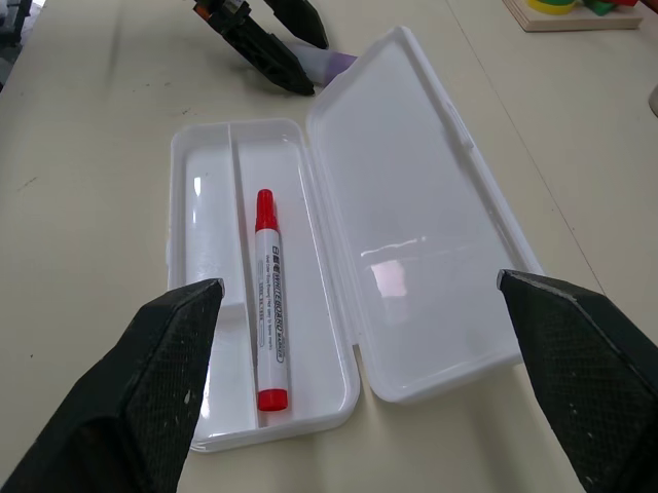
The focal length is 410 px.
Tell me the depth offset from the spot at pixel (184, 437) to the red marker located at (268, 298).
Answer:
Approximately 14.9 centimetres
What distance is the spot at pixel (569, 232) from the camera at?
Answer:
Approximately 28.1 centimetres
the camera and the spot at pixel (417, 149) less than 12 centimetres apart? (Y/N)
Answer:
N
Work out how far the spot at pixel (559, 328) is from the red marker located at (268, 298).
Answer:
Approximately 16.5 centimetres
